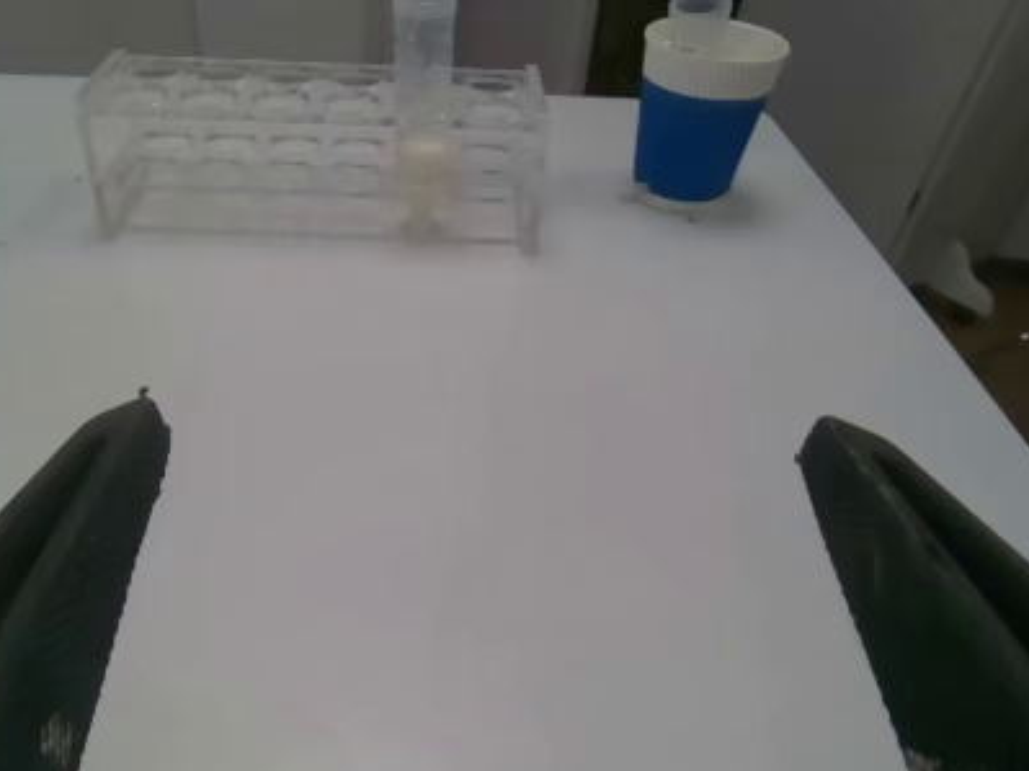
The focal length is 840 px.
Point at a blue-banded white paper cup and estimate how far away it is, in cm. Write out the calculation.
Pixel: (710, 86)
Opposite edges: (641, 111), (757, 121)
Size in the image = sqrt((757 - 641)^2 + (121 - 111)^2) = 116 px
Actual size: about 6.3 cm
Distance = focal length * actual size / size in the image = 840 * 6.3 / 116 = 45.6 cm
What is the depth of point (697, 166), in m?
0.476
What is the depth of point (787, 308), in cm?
42.3
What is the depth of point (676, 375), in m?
0.378
